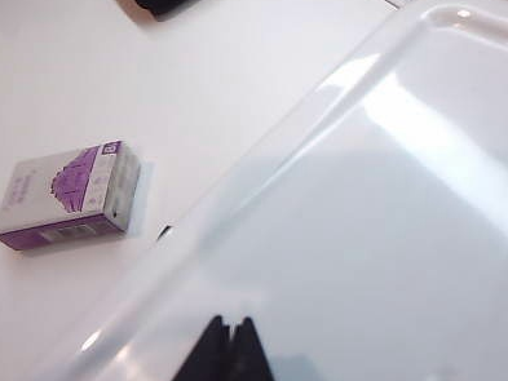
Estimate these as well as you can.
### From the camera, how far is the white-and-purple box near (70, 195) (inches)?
13.4

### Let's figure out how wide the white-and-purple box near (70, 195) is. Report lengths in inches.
2.1

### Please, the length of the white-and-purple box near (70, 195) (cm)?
7.9

